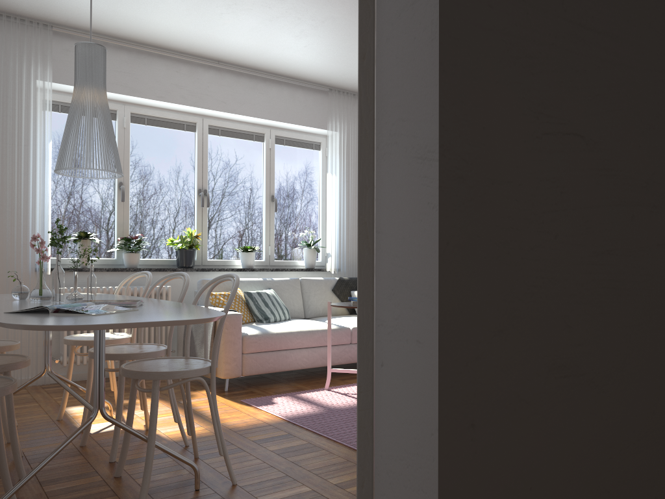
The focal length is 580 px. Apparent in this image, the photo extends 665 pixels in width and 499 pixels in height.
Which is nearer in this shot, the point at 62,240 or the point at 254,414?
the point at 62,240

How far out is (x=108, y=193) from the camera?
5187 millimetres

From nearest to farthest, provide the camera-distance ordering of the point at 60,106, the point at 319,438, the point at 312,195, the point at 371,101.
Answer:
1. the point at 371,101
2. the point at 319,438
3. the point at 60,106
4. the point at 312,195

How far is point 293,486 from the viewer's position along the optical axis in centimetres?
249

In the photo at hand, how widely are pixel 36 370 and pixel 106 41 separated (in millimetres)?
2773

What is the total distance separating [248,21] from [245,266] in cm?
230

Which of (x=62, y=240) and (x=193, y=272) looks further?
(x=193, y=272)

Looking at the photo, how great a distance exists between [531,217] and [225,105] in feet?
17.3

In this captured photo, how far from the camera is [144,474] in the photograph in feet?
7.66

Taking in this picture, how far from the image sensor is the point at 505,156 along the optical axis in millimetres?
650

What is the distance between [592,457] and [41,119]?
484 centimetres

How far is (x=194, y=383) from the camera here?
4.71m

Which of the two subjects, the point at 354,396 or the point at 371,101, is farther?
the point at 354,396

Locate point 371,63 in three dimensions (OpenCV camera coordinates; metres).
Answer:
(0.05, -0.23, 0.67)

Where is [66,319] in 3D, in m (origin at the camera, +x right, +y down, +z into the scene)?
(-0.89, 0.20, 1.93)

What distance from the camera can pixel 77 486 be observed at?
249cm

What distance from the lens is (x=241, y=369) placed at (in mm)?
4417

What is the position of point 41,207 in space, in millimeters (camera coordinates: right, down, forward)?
(-2308, -412, 4562)

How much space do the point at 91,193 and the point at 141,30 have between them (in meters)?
1.46

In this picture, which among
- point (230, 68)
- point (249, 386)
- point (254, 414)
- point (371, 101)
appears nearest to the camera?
point (371, 101)

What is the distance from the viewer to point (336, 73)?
583cm

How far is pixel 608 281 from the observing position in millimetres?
774

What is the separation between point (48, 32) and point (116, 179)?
4.22ft
